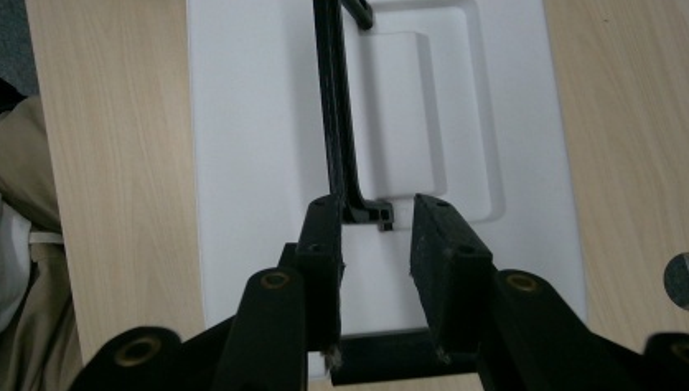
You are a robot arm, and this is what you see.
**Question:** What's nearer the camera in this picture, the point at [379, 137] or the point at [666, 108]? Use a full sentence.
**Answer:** In the comparison between the point at [379, 137] and the point at [666, 108], the closer to the camera is the point at [379, 137].

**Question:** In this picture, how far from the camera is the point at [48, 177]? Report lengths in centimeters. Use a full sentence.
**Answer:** The photo places the point at [48, 177] at a depth of 38.7 centimeters.

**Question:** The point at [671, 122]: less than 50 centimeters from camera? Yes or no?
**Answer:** yes

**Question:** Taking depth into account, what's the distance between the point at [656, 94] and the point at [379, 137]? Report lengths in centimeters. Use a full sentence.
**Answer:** The distance from the point at [656, 94] to the point at [379, 137] is 30.5 centimeters.

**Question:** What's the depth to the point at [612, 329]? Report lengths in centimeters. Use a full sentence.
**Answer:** Relative to the camera, the point at [612, 329] sits at a depth of 30.1 centimeters.

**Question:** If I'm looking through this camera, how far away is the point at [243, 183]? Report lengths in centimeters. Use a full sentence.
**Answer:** From the lens, the point at [243, 183] is about 16.7 centimeters away.

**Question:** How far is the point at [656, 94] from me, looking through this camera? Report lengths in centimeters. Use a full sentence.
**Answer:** Measured from the camera, the point at [656, 94] is 31.9 centimeters away.

